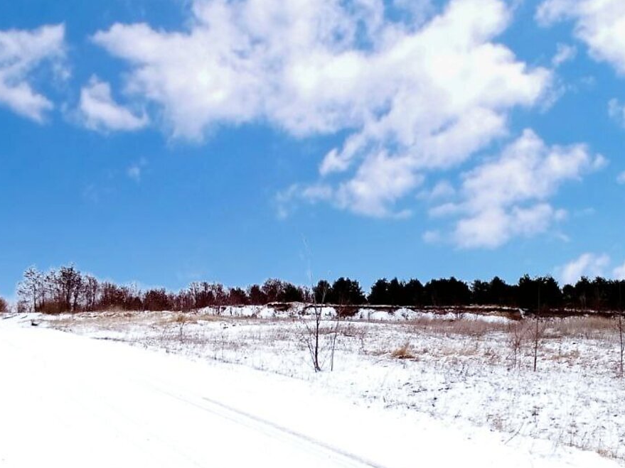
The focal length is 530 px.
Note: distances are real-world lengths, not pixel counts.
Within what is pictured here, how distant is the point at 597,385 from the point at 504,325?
20575 millimetres

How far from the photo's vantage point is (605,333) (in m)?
27.2

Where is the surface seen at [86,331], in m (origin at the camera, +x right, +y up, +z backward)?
(-12.51, -5.71, -32.32)

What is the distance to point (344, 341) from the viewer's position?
2310 centimetres

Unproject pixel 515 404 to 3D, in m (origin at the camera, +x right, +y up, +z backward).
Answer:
(4.32, -3.64, -10.56)

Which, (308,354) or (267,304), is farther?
(267,304)

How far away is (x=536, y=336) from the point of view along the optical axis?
16.0 metres

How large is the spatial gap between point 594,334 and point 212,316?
2951 centimetres

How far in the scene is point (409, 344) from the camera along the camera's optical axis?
22108 mm

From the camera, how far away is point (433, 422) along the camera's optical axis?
26.5 ft

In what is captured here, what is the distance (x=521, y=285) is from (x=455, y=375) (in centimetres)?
5432

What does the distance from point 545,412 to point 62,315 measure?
63.0 m

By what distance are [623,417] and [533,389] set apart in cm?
259

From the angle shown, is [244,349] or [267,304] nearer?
[244,349]

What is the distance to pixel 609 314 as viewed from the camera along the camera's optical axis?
3409 cm

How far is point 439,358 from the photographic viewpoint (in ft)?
57.5

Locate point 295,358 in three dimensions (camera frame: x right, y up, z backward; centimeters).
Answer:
(-53, -410, -1734)

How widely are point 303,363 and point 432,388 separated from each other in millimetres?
5009

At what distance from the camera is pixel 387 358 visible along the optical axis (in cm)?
1758

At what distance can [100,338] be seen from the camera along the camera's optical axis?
2438 centimetres
